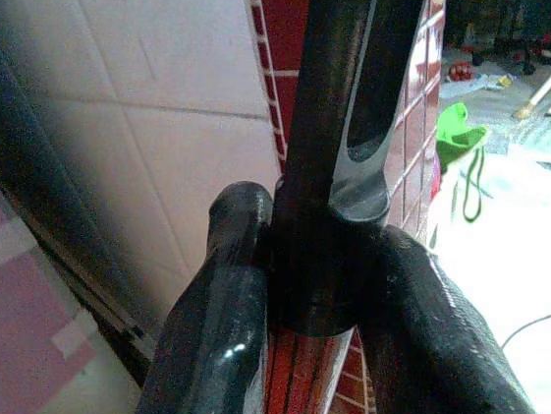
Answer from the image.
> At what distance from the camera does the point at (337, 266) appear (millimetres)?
The distance from the camera to the point at (337, 266) is 71mm.
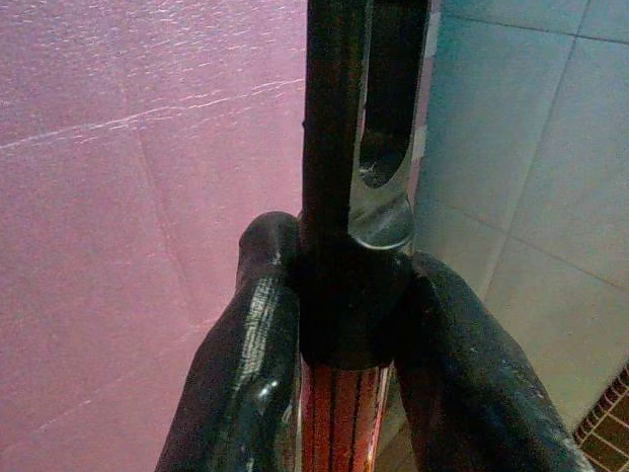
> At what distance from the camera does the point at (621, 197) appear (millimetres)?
The distance from the camera to the point at (621, 197) is 389mm.
